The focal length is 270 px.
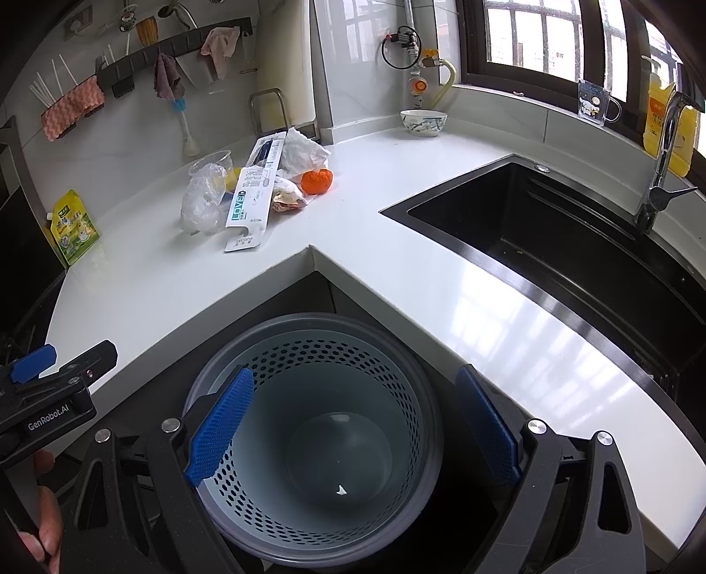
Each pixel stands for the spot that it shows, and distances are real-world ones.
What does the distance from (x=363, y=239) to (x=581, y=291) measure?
0.517m

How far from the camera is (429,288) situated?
227 millimetres

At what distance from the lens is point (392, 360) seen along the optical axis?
0.274 meters

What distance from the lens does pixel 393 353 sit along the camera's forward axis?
262mm

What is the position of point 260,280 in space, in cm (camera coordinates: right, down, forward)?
(-9.8, -2.2, 26.8)

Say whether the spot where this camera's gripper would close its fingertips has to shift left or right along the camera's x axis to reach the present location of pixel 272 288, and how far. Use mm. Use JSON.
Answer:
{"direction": "left", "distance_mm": 90}

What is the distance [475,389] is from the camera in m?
0.092

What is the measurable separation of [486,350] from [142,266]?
44.7 centimetres

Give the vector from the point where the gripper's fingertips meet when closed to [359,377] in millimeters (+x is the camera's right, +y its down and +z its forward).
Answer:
(5, 67, 226)

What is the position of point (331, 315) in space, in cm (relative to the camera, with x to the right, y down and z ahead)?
(-2.6, 1.6, 29.9)

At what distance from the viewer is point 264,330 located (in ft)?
0.979

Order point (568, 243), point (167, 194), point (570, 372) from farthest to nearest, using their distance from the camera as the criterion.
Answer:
point (167, 194)
point (568, 243)
point (570, 372)

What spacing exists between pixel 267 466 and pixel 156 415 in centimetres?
19.2

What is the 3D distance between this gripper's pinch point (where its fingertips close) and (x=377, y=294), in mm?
109

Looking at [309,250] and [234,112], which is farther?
[234,112]

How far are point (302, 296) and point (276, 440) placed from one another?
25.6 centimetres

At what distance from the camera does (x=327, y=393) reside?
40.4 cm

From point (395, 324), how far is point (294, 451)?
328mm

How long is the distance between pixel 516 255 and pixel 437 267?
1.361 ft

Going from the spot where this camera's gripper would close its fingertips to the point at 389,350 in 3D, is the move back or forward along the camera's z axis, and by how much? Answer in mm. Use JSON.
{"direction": "forward", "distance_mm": 136}

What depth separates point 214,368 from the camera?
0.273m

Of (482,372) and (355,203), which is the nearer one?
(482,372)

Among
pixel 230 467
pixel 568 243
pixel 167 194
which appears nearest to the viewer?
pixel 230 467

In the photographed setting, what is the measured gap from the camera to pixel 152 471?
0.149 feet

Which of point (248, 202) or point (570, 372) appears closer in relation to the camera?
point (570, 372)

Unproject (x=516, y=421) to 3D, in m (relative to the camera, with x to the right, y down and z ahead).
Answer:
(0.053, 0.040, 0.072)

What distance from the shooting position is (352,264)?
0.845 feet
